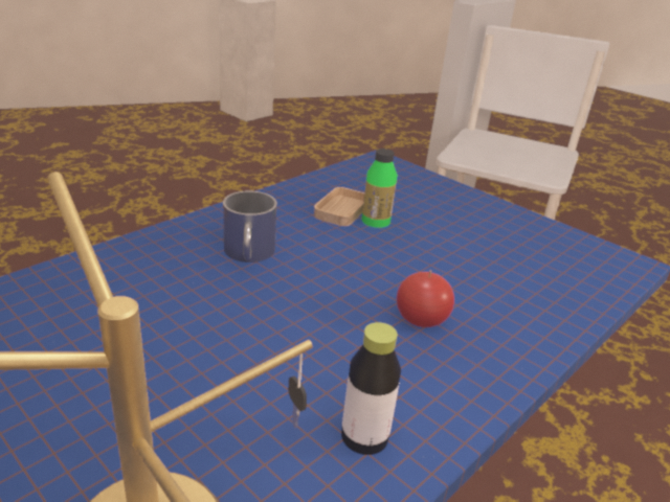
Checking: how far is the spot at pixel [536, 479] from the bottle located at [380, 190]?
38.2 inches
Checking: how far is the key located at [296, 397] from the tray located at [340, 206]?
23.2 inches
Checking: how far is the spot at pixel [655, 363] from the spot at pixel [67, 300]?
73.0 inches
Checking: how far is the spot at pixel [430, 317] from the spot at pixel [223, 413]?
11.1 inches
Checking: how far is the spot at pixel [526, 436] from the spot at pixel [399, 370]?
48.9 inches
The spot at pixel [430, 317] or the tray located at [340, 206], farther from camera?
the tray located at [340, 206]
